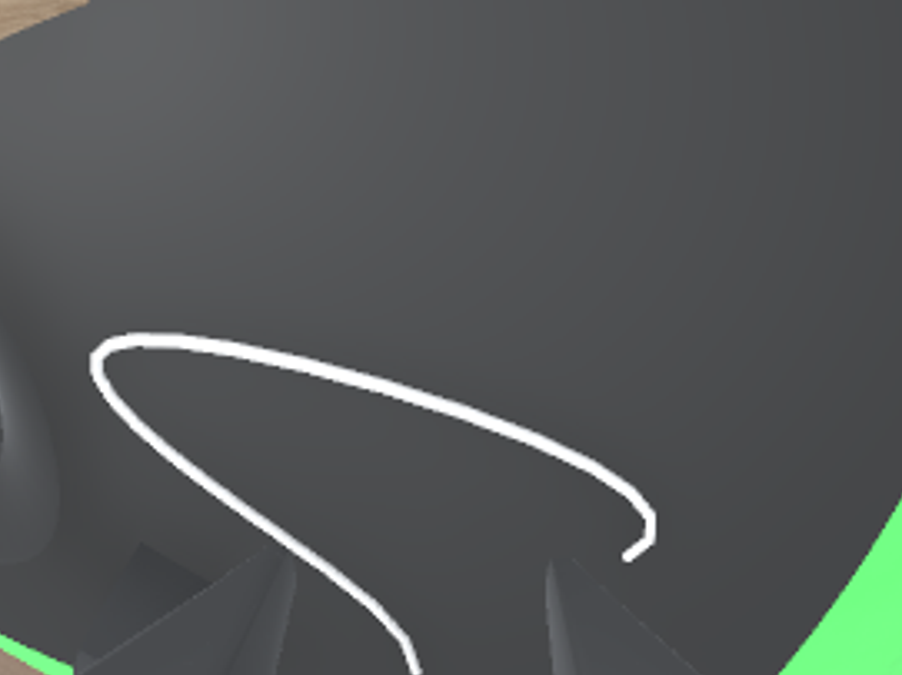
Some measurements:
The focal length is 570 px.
Quick one: depth of the spot at (490, 490)? Use inches. A rough figure will do. Reply in plain English.
The spot at (490, 490) sits about 6 in away.
Quick one: depth of the spot at (78, 101)? Use inches. A rough figure will do. Reply in plain English.
The spot at (78, 101) sits about 4 in away.
Quick one: depth of the spot at (357, 457)? Use inches. A rough figure will do. Reply in plain English.
The spot at (357, 457) sits about 6 in away.
What horizontal-and-vertical displacement aligns the gripper with the spot at (78, 101)? Use inches. A rough figure will do. Reply in plain English.
Correction is 3 in left and 4 in up.
